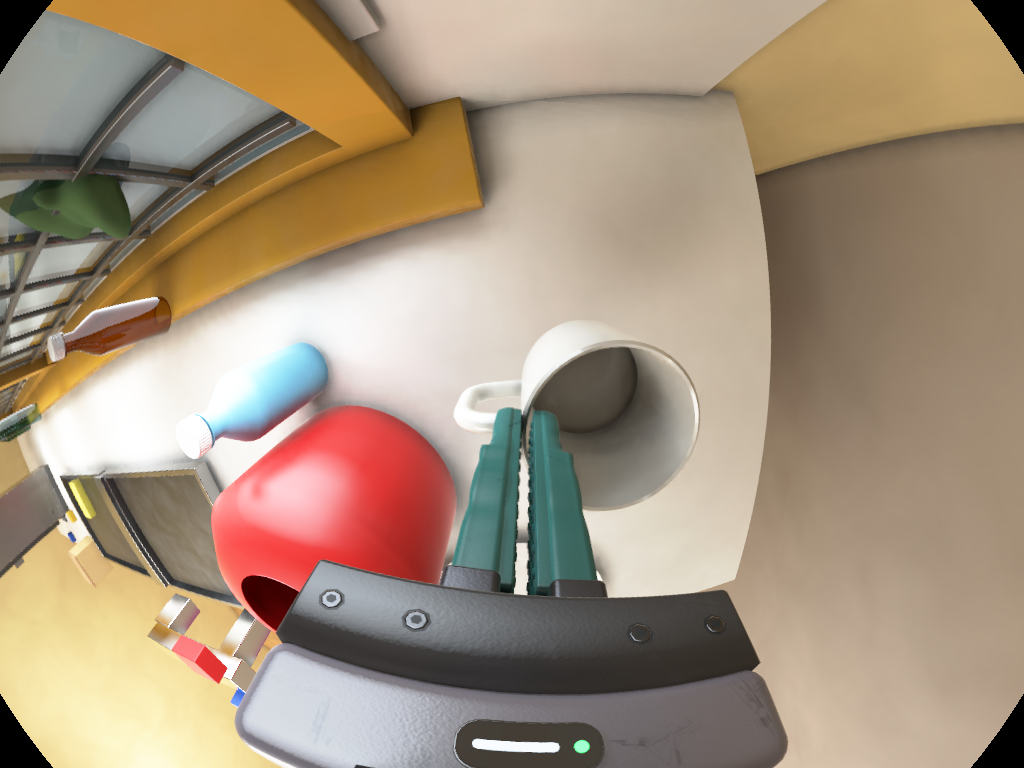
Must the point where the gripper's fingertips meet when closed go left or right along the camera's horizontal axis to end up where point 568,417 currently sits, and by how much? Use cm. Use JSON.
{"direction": "right", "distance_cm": 3.4}

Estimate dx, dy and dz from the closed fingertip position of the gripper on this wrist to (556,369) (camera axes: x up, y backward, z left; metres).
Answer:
(0.026, 0.013, -0.013)

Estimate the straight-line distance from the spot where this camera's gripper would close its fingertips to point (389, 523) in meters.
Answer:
0.17

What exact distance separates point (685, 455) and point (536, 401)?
0.376ft

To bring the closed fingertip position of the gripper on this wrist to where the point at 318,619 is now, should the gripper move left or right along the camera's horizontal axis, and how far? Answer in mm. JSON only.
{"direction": "left", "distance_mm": 37}

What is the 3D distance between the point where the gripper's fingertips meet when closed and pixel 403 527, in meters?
0.18

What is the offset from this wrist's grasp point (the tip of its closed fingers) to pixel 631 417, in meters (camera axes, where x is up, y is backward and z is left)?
(-0.004, -0.075, -0.077)

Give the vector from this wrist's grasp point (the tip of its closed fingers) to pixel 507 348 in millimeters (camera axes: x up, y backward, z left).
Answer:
(57, -210, 11)

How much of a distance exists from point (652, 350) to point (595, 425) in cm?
11.7

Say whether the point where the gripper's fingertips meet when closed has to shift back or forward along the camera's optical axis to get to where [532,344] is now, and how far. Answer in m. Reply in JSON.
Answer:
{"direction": "forward", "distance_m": 0.208}

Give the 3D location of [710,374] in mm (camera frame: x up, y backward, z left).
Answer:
(11, -381, -234)

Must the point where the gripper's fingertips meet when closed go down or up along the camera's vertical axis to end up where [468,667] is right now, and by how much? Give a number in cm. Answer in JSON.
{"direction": "down", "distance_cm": 2.2}

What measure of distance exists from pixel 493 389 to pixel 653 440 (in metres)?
0.10

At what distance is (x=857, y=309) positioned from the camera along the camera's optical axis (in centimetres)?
49.5

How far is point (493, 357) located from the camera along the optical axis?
38.0 cm

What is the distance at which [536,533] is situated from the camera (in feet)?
0.28

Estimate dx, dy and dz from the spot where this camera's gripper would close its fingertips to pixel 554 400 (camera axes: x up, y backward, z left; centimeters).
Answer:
(0.8, -8.6, -2.4)

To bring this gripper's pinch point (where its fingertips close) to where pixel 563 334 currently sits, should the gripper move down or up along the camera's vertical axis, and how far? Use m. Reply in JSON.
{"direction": "up", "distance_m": 0.047}

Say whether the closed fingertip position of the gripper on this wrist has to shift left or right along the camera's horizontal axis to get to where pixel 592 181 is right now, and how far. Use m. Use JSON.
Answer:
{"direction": "right", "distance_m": 0.075}

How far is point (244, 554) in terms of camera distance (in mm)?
212
